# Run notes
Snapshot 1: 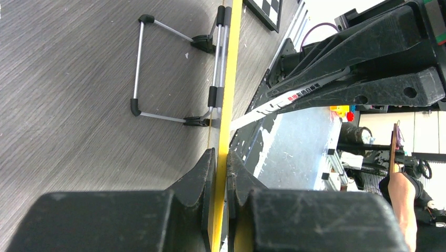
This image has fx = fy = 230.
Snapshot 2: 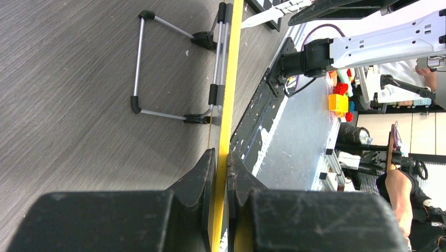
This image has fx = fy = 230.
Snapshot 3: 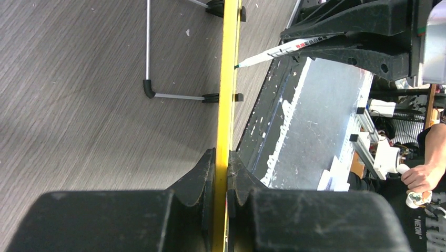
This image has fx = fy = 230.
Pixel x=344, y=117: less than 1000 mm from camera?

Yep.

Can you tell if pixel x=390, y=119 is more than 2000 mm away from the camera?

Yep.

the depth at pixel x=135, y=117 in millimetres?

About 304 mm.

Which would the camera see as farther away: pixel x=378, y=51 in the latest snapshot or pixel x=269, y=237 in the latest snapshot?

Pixel x=378, y=51 in the latest snapshot.

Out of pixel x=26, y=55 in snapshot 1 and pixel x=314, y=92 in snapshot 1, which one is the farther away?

Pixel x=26, y=55 in snapshot 1.

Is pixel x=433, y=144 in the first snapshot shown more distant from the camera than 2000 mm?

Yep.

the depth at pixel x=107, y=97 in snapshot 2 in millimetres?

About 302 mm.

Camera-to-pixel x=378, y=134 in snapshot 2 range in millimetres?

About 3514 mm.

